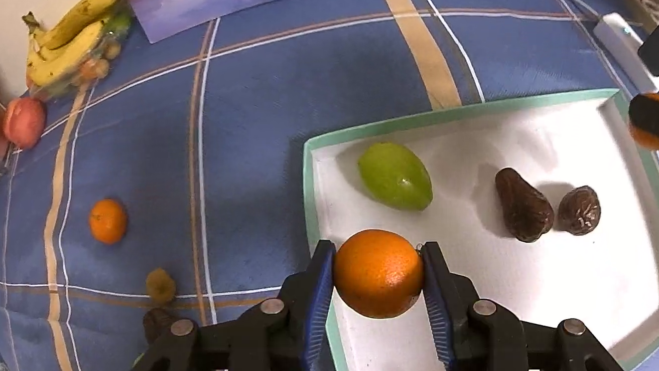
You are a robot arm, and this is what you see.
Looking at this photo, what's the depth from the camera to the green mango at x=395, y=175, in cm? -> Around 18.4 centimetres.
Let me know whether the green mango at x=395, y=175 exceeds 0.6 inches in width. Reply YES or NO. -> YES
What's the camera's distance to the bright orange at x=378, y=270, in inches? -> Approximately 3.9 inches.
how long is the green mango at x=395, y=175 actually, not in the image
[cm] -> Around 5.2 centimetres long.
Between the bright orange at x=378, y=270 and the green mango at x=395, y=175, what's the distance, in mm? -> The distance is about 90 millimetres.
